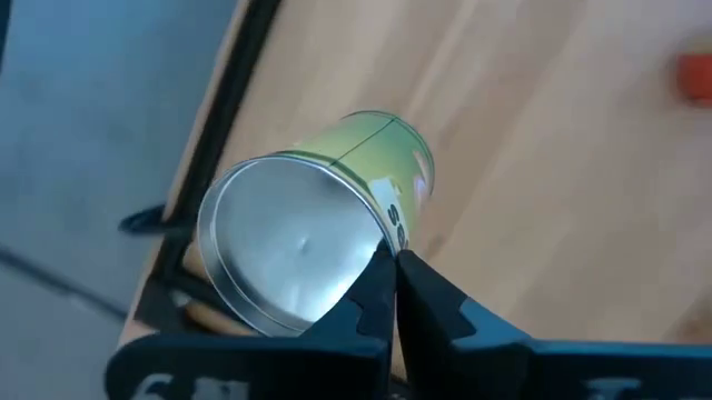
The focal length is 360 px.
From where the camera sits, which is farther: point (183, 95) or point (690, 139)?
point (183, 95)

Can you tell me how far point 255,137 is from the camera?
0.353 meters

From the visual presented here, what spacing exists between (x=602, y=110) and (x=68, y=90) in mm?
1605

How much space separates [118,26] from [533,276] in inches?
57.30

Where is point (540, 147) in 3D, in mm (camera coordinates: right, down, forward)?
(164, -51, 325)

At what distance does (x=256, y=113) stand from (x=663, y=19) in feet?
1.174

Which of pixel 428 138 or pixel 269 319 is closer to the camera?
pixel 269 319

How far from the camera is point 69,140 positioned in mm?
1312

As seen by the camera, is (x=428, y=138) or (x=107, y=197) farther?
(x=107, y=197)

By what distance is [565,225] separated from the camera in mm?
339

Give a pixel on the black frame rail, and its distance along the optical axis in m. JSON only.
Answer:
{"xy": [217, 123], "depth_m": 0.345}

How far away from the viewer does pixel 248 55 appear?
32.7 centimetres

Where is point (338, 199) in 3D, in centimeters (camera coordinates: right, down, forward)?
(-0.8, -0.1, 13.7)

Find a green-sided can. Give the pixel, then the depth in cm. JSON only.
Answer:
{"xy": [317, 227], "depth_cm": 14.0}

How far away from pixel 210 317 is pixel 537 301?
351mm

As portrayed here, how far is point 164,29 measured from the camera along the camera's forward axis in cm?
118.1

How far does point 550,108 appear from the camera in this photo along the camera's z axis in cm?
31.6

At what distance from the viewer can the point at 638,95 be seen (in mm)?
305

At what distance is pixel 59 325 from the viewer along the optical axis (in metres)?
1.518
